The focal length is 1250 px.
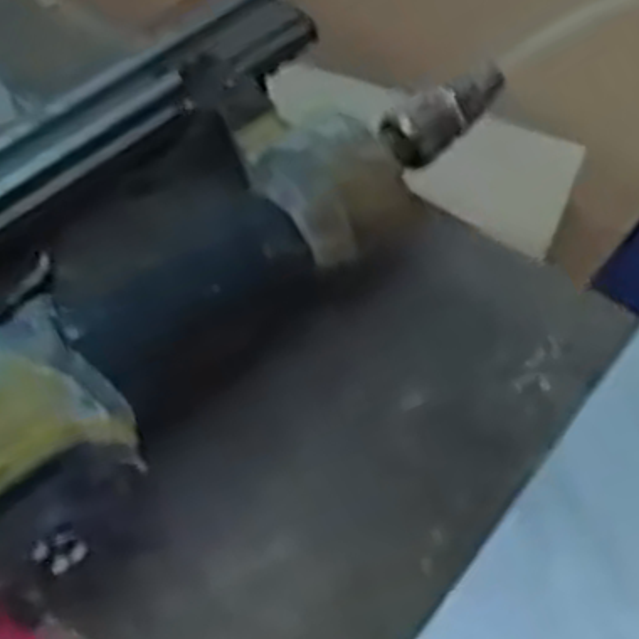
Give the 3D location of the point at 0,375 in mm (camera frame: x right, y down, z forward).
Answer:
(-91, 16, 353)

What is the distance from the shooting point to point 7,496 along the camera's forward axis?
33.5cm

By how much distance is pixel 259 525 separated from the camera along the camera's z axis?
396 mm

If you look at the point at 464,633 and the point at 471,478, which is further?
the point at 471,478

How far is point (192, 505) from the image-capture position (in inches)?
15.54

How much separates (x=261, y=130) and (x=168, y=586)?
0.16m

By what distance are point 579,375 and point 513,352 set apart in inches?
0.93

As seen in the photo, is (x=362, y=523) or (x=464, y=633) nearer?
(x=464, y=633)

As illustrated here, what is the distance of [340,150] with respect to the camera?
0.41 meters

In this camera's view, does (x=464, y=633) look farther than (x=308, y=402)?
No

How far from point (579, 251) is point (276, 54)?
330mm

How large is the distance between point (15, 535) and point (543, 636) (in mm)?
154

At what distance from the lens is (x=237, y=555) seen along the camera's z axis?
392mm

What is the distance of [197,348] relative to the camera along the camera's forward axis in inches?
15.99

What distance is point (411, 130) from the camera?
0.44 meters

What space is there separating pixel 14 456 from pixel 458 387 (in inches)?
6.10

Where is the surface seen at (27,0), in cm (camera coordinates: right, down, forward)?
(-12.2, -13.3, 53.0)

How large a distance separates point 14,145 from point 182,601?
177mm

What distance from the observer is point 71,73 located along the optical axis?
50.9 centimetres

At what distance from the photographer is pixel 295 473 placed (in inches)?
15.85

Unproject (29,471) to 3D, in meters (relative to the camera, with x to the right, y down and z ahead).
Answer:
(-0.080, 0.042, 0.341)
